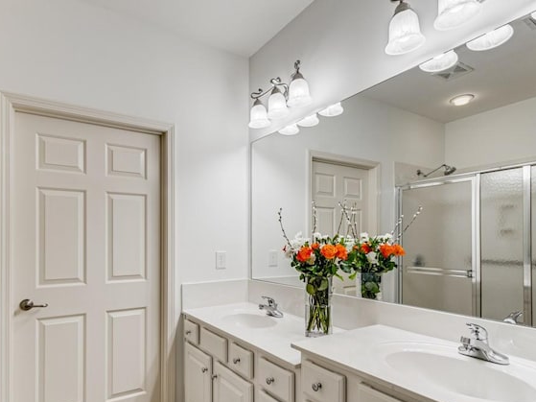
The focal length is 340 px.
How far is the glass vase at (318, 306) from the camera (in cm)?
159.1
